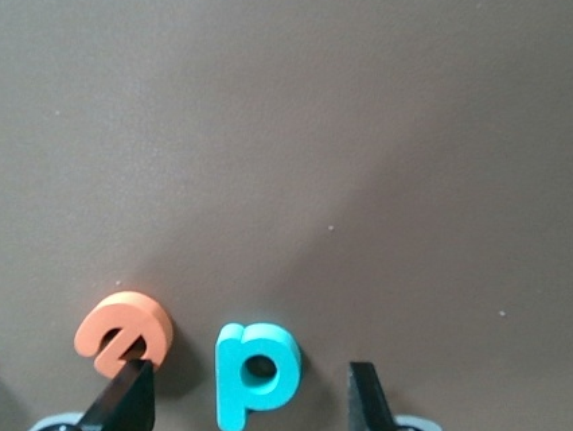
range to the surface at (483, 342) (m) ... 0.157
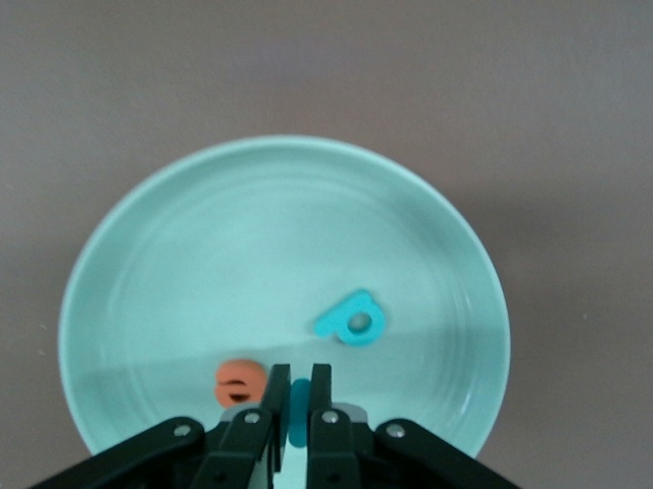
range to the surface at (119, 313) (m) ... 0.187
